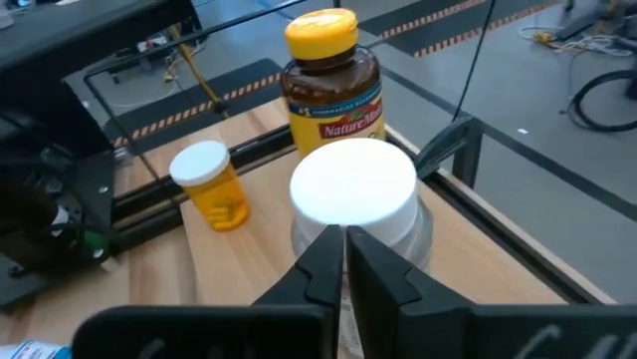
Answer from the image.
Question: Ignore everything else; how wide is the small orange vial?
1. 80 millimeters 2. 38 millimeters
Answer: 2. 38 millimeters

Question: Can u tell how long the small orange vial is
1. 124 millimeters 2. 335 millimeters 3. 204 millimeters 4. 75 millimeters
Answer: 4. 75 millimeters

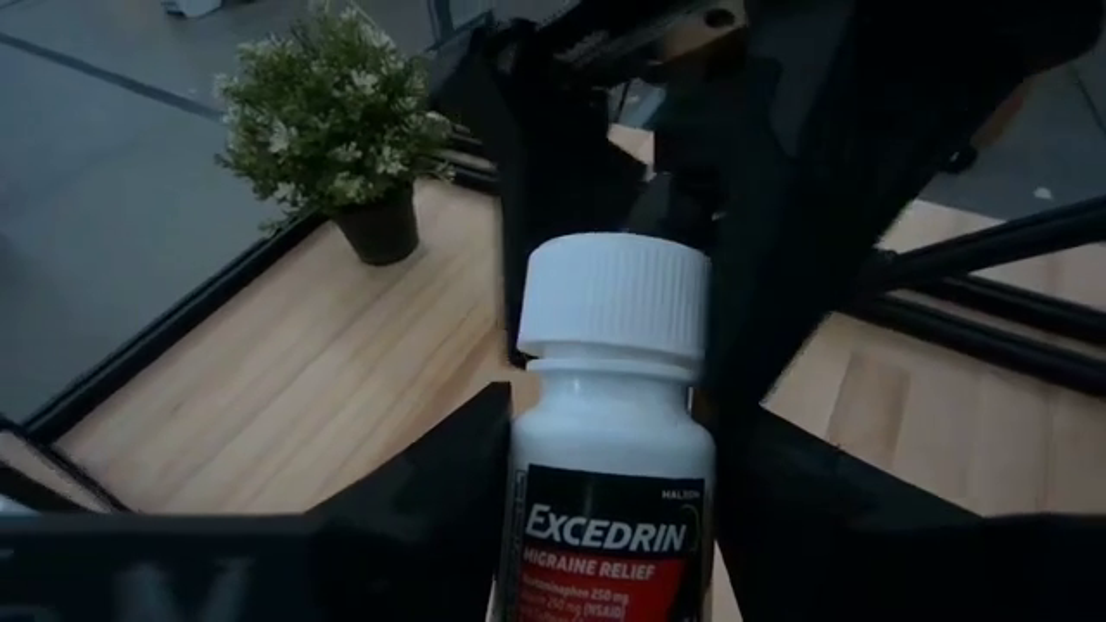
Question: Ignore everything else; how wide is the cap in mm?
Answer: 19 millimeters

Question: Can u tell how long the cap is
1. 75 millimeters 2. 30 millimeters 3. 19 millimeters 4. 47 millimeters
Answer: 2. 30 millimeters

